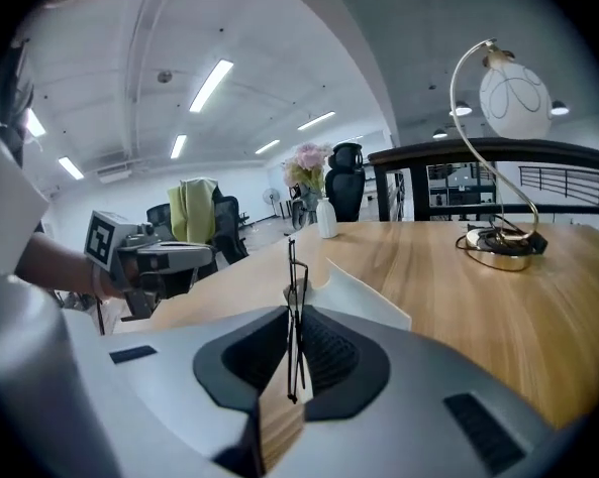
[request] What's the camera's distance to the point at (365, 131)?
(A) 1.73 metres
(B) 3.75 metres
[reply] (B)
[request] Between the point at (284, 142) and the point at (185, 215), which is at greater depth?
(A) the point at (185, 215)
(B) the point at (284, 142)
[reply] (B)
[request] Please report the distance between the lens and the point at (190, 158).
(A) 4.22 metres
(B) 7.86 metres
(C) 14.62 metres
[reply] (A)
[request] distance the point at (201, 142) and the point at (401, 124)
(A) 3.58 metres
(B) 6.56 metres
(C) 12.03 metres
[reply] (B)
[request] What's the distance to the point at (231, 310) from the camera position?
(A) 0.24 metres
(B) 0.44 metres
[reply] (A)
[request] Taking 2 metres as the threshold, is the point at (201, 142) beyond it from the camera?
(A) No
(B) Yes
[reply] (B)
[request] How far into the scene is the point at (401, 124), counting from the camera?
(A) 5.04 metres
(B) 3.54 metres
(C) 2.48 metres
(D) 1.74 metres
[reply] (B)
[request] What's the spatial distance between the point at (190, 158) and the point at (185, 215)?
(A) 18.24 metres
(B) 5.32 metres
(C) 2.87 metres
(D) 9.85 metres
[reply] (B)
